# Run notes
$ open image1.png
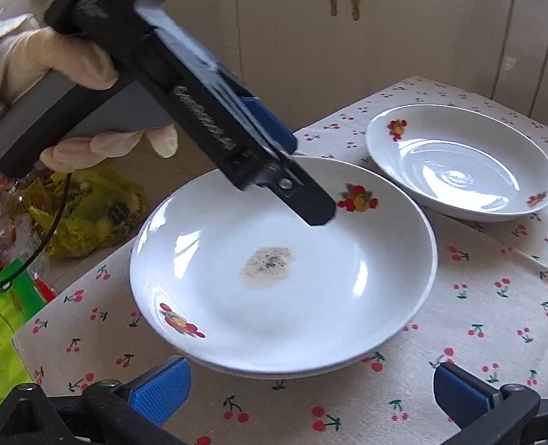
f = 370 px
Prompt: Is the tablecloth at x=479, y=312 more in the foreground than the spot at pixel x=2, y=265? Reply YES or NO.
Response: YES

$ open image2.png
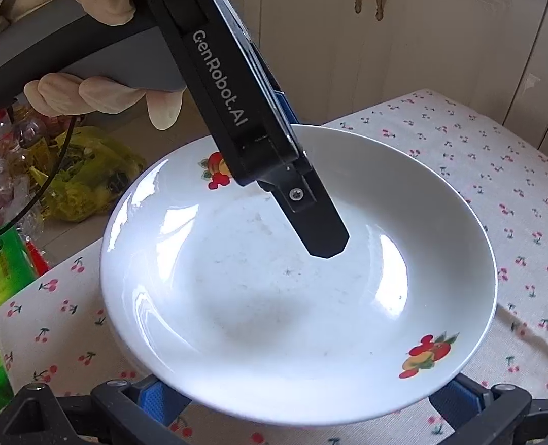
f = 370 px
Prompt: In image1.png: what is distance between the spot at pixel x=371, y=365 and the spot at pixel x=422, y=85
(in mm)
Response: 428 mm

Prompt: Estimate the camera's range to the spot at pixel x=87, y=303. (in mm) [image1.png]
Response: 242 mm

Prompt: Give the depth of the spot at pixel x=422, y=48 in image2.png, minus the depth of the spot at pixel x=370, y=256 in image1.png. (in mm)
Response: 454 mm

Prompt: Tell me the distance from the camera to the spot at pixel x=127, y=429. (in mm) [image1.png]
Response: 65 mm

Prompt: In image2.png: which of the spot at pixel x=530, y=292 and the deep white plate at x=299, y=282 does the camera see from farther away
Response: The spot at pixel x=530, y=292

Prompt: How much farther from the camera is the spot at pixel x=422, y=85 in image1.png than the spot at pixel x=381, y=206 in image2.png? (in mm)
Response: 293 mm

